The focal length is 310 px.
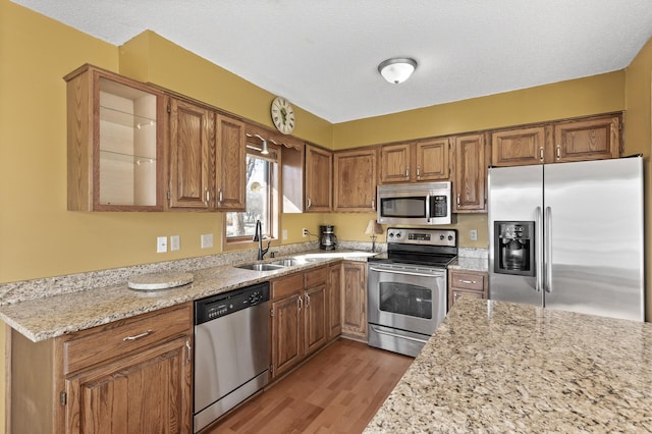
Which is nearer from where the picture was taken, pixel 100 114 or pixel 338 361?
pixel 100 114

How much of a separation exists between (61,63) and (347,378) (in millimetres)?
3029

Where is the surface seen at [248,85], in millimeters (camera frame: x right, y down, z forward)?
(-696, -1179, 2775)

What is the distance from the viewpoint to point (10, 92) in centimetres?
171

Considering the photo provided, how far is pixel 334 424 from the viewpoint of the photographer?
208cm

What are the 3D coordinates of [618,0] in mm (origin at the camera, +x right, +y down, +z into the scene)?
(1636, -1209, 1735)

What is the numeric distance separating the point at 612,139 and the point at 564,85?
0.62 meters

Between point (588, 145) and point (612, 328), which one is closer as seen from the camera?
point (612, 328)

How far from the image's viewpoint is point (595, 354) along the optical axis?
102cm

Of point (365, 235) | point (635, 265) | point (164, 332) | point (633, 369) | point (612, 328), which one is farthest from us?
point (365, 235)

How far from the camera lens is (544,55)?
7.67ft

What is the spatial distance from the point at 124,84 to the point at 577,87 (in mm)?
3556

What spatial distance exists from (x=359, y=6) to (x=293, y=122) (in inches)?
64.7

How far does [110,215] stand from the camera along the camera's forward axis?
2.07 m

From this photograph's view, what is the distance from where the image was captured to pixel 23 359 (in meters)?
1.58

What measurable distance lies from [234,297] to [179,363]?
0.49 metres

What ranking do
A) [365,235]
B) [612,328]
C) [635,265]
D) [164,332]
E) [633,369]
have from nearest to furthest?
[633,369], [612,328], [164,332], [635,265], [365,235]

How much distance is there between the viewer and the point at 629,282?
6.81 feet

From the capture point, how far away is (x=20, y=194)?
1.73m

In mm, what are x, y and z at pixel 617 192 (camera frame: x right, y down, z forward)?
(1991, -170, 2119)

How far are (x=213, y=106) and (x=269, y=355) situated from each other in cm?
201

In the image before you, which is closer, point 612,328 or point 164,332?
point 612,328

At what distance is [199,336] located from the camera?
191 cm
